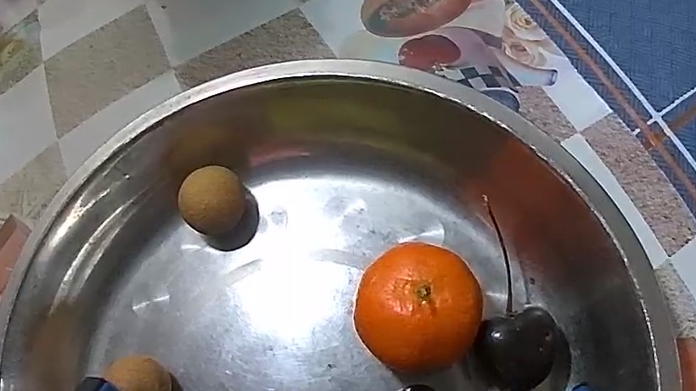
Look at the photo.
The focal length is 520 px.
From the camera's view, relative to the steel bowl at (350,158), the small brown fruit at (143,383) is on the left.
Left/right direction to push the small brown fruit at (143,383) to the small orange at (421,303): right.
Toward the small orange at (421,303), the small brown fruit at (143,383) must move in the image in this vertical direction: up.
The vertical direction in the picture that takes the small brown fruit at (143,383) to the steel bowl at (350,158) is up.
